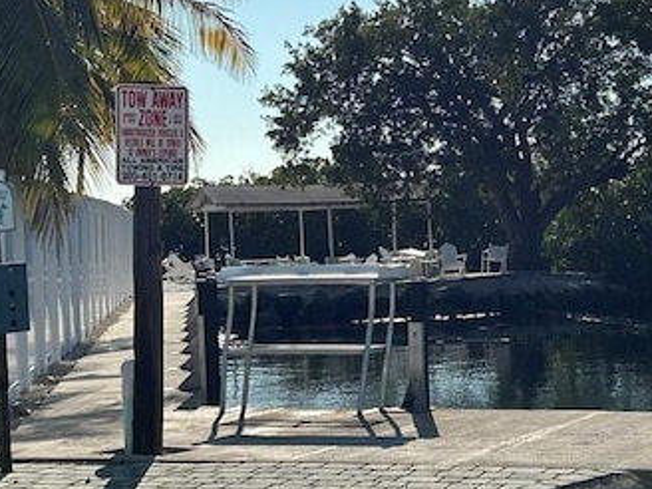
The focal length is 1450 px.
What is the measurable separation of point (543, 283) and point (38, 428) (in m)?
37.0

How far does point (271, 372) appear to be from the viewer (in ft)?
78.7

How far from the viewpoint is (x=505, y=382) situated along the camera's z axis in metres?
25.6

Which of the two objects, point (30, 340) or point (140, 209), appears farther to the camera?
point (30, 340)

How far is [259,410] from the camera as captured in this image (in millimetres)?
12203

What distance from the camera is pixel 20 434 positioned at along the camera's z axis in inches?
447

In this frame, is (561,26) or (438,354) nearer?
(438,354)

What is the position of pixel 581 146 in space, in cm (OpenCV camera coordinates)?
(843, -325, 4755)

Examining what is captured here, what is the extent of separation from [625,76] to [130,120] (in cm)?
3954

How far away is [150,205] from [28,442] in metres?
2.05

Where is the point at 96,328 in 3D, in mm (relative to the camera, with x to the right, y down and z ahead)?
(-3870, 1420, 24489)

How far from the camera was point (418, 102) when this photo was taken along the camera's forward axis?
48.1m

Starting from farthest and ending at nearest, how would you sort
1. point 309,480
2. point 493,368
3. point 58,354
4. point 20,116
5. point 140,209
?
point 493,368, point 58,354, point 20,116, point 140,209, point 309,480

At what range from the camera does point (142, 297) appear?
33.0 ft

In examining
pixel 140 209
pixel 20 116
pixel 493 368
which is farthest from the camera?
pixel 493 368

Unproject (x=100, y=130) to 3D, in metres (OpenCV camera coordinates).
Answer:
(-2.58, -1.31, 16.51)

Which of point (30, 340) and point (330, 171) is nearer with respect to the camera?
point (30, 340)

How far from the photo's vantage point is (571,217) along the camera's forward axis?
55.2m

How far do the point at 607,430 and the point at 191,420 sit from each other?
334 cm

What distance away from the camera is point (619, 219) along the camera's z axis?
51901mm

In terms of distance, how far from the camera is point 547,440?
984 centimetres

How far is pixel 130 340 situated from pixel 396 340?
8287 mm

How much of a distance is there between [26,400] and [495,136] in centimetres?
3646
